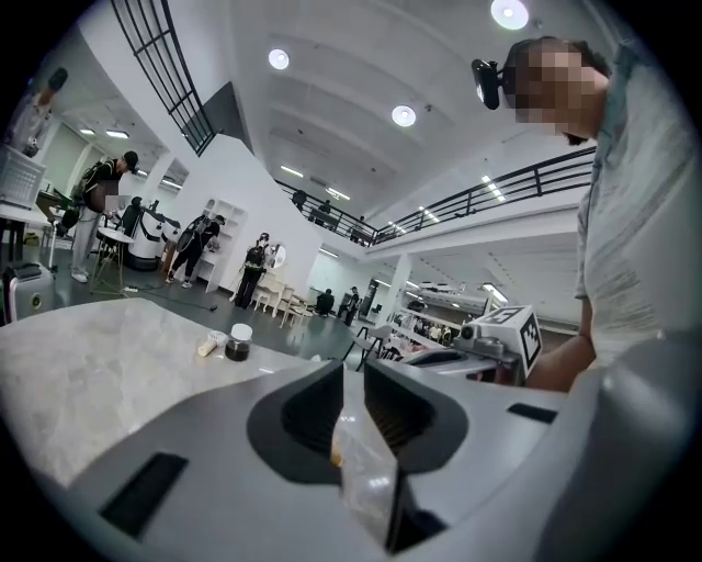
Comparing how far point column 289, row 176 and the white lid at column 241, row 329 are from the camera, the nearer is the white lid at column 241, row 329.
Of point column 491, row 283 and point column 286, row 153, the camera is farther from point column 286, row 153.
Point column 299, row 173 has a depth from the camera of 5.4 metres.
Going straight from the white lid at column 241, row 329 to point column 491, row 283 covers 4.3 metres.
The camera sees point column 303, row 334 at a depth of 3.2 metres.
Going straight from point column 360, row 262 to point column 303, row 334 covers 3.4 metres.
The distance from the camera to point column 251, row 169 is 3.3 metres.
